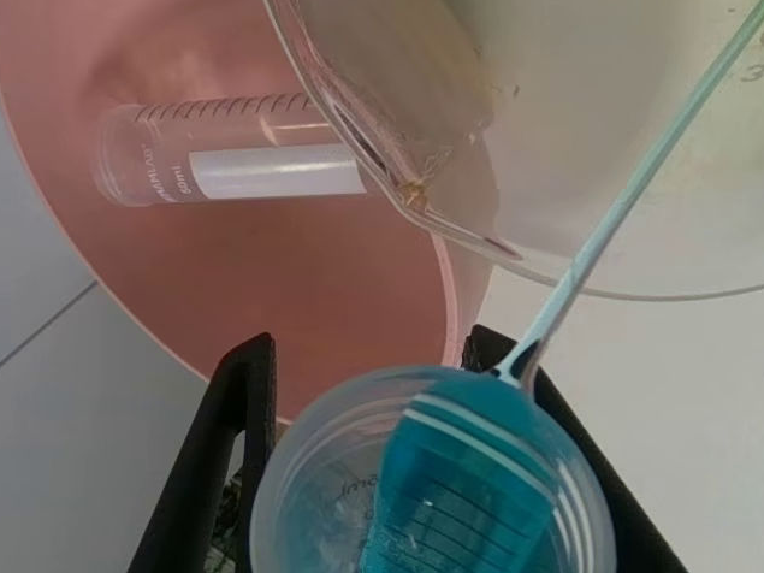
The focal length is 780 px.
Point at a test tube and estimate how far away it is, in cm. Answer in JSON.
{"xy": [247, 146], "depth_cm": 21.3}
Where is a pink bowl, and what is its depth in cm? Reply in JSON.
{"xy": [118, 31], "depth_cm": 22.5}
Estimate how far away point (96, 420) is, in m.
0.50
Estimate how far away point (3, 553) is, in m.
0.49
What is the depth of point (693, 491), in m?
0.28
